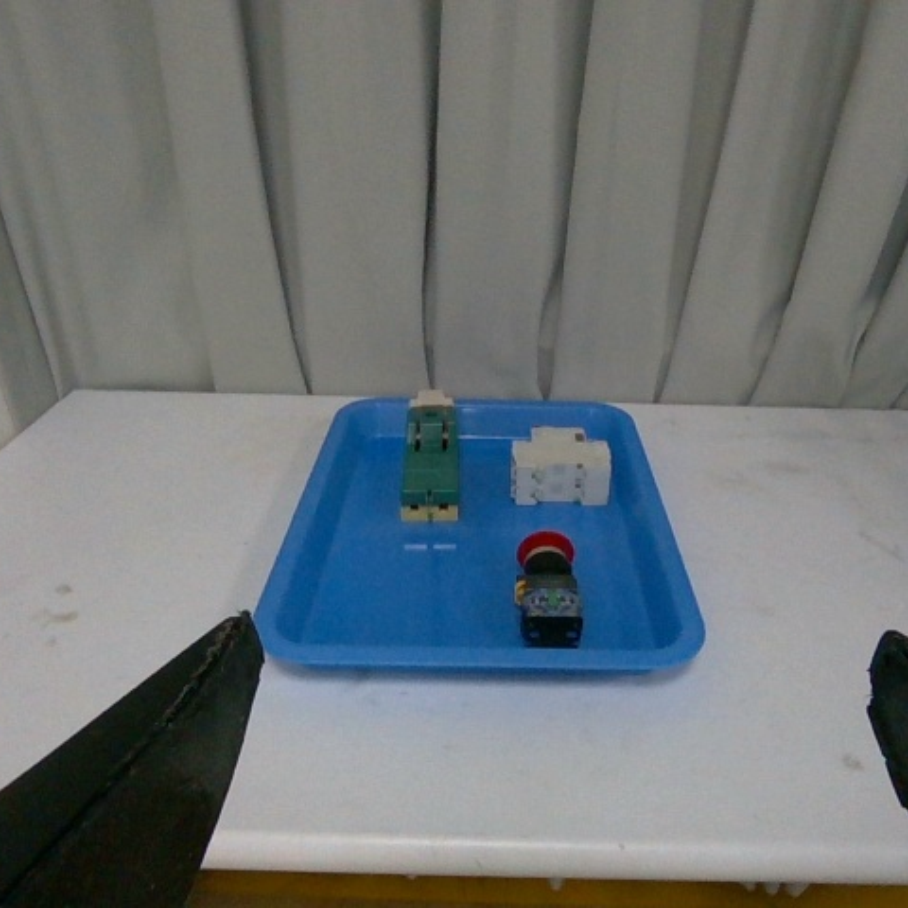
How far forward, along the gripper's axis, is the button @ (547, 589) from the tips of the jaws? 28.3 centimeters.
How far must you still advance to be level with the blue tray @ (394, 589)? 32.0 centimeters.
gripper has to go right for the blue tray @ (394, 589)? Write 1 for yes and 0 for no. 0
